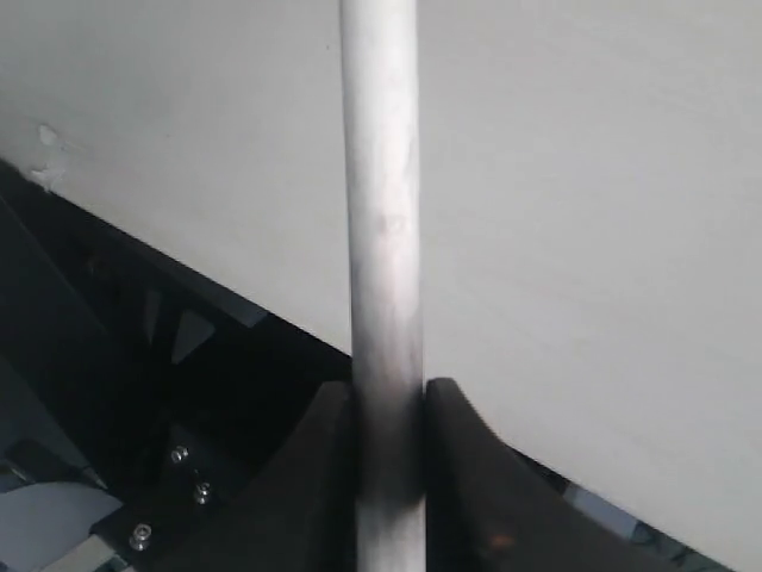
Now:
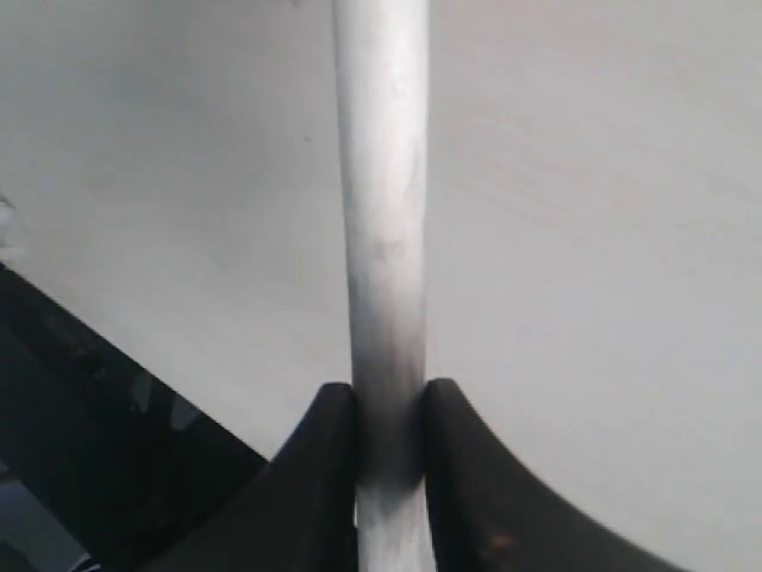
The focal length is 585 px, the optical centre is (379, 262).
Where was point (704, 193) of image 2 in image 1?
[617, 61]
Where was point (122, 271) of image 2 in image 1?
[161, 178]
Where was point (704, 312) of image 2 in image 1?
[619, 147]
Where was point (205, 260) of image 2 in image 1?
[238, 159]
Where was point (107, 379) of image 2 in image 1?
[125, 303]
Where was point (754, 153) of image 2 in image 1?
[648, 30]
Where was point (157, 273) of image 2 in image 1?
[194, 176]
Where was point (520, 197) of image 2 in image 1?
[492, 78]
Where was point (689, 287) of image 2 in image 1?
[609, 130]
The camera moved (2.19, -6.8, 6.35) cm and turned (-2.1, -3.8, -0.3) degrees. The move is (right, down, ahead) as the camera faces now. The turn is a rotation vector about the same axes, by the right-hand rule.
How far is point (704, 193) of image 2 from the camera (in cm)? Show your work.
In image 1: (617, 61)
Lens distortion: small
Without the rotation = (617, 61) rotated by (2.1, 3.8, 0.3) degrees = (668, 32)
Parallax in y = 32 − 193 = -161 px
Pixels from centre = 32 − 262 = -230 px
Depth = (focal length × move down − pixels from centre × move ahead) ÷ parallax = (585 × (-6.8) − (-230) × 6.35) ÷ (-161) = (-3978 − (-1460.5)) ÷ (-161) = -2517.5 ÷ (-161) = 15.6 cm
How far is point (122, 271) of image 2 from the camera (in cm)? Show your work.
In image 1: (161, 178)
Lens distortion: small
Without the rotation = (161, 178) rotated by (2.1, 3.8, 0.3) degrees = (204, 157)
Parallax in y = 157 − 271 = -114 px
Pixels from centre = 157 − 262 = -105 px
Depth = (focal length × move down − pixels from centre × move ahead) ÷ parallax = (585 × (-6.8) − (-105) × 6.35) ÷ (-114) = (-3978 − (-666.75)) ÷ (-114) = -3311.25 ÷ (-114) = 29.0 cm
